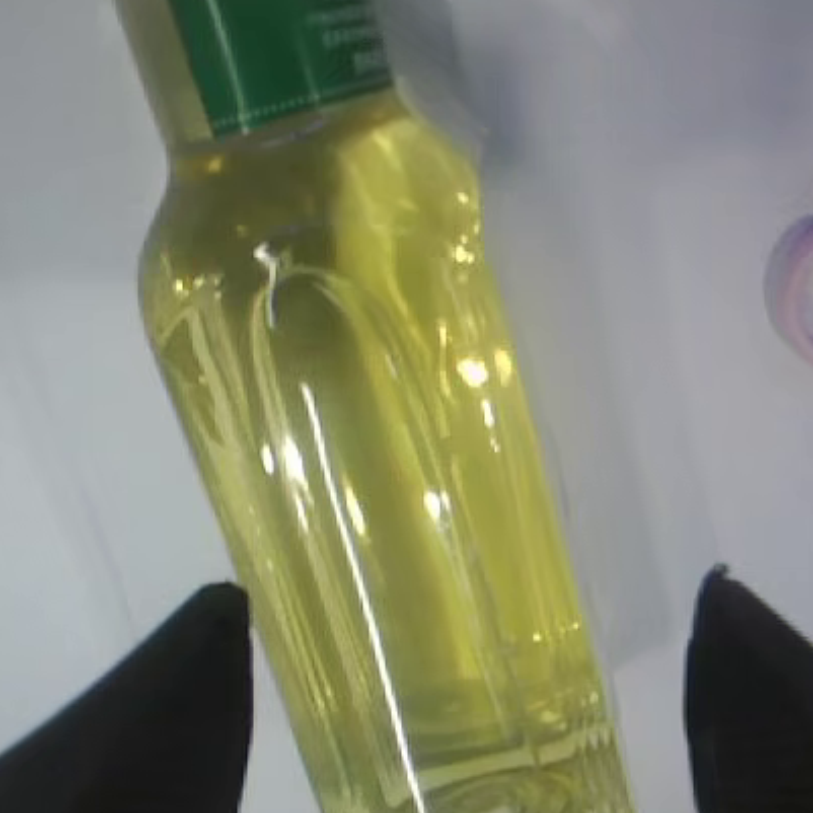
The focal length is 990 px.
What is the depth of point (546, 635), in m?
0.186
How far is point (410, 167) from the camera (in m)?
0.162
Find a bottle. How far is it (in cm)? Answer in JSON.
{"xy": [382, 544], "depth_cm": 17.0}
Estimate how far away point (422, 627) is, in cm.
17.4
